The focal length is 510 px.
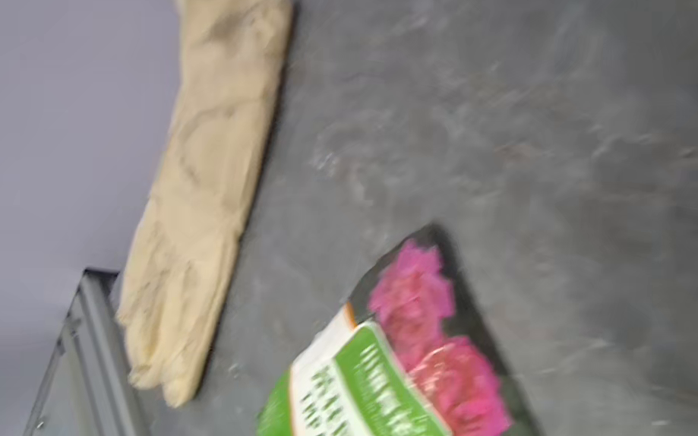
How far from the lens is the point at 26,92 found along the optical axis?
457 millimetres

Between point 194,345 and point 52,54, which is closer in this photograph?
point 194,345

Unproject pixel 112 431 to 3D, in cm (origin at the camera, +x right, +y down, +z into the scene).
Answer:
(-17.3, 15.5, 43.5)

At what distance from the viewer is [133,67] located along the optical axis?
1.538 feet

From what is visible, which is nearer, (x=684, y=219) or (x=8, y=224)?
(x=684, y=219)

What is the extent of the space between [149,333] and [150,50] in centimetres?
20.9

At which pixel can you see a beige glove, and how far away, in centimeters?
[202,181], 35.4 centimeters

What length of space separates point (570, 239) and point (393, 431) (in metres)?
0.101

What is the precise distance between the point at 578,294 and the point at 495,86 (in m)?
0.085

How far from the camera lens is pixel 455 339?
18.6cm

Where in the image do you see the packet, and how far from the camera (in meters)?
(384,424), 0.204 meters

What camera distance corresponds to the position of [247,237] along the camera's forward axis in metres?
0.328

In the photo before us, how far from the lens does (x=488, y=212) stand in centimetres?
18.8

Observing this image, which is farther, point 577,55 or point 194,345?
point 194,345

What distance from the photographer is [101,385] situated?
46.6 centimetres

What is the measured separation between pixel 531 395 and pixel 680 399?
0.160 feet

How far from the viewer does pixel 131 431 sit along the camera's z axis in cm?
40.4

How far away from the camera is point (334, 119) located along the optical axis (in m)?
0.279

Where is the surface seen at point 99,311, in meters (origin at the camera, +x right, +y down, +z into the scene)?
(-0.203, 0.079, 0.504)
